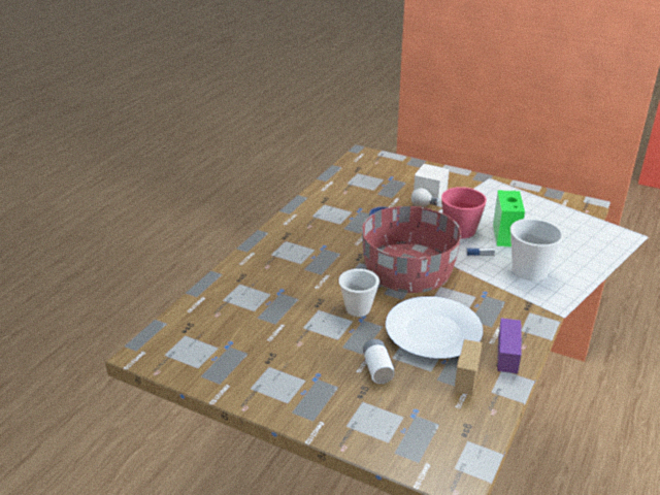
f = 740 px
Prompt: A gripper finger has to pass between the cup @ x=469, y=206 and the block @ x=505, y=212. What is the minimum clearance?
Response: 22 mm

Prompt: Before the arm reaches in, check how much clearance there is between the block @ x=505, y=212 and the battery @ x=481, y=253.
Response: 24 mm

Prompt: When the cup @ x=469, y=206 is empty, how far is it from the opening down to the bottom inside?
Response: 69 mm

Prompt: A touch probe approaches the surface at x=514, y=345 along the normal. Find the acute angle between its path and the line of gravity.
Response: 0 degrees

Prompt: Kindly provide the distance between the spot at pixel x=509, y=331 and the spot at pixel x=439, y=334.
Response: 108 mm

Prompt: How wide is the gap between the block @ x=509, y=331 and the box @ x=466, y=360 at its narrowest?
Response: 27 mm

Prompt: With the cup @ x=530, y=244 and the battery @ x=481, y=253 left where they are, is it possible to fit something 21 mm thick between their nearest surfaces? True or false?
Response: true

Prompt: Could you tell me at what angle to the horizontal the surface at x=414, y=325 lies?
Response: 1 degree

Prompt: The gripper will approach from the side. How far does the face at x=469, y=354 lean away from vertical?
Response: 90 degrees

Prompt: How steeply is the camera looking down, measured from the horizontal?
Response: 33 degrees

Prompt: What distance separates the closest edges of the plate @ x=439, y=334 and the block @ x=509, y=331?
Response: 25 mm

